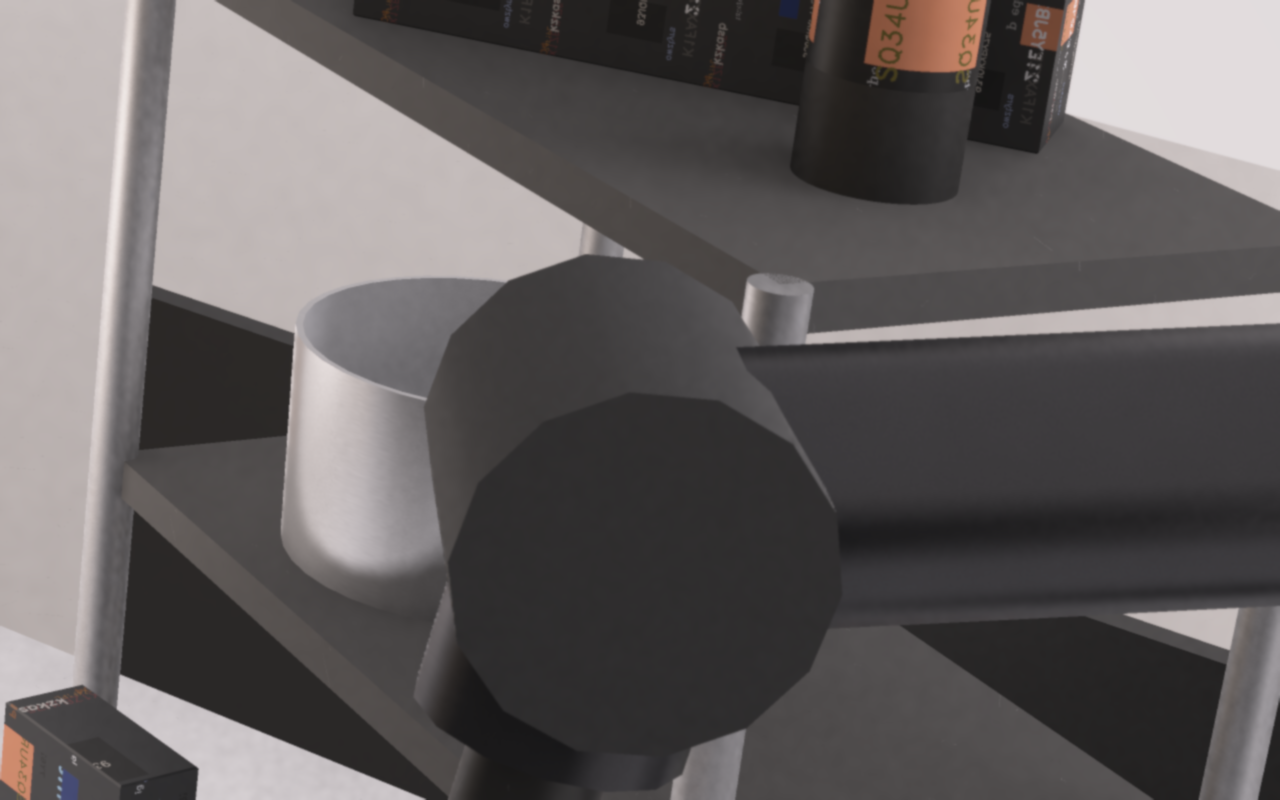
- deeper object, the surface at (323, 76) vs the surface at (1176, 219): the surface at (323, 76)
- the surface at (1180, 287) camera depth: 114.6cm
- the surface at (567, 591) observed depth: 86.1cm
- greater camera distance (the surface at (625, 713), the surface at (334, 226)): the surface at (334, 226)
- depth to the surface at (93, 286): 456.2cm
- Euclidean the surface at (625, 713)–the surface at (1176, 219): 38.9cm
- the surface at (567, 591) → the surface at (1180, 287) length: 36.2cm
